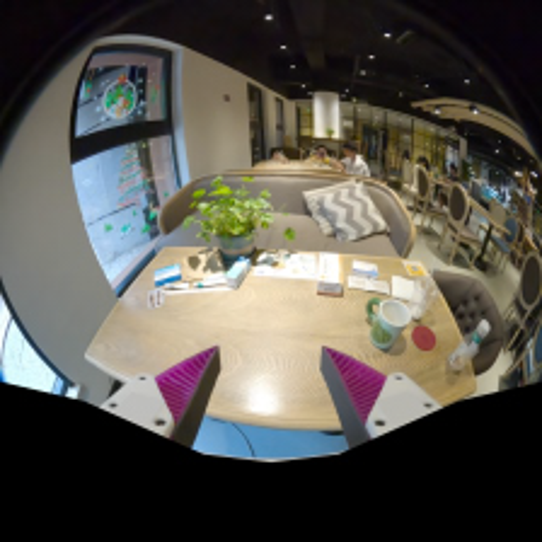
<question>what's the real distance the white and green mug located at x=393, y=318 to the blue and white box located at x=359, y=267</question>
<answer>Roughly 0.257 metres</answer>
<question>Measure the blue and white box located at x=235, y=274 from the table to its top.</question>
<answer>Roughly 0.045 metres</answer>
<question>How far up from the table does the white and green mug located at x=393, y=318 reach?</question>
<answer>Roughly 0.096 metres</answer>
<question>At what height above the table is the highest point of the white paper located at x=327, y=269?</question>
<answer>Roughly 0.051 metres</answer>
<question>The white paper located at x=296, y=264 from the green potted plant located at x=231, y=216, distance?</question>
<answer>Roughly 0.284 metres</answer>
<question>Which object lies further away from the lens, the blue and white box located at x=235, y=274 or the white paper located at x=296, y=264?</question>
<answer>The white paper</answer>
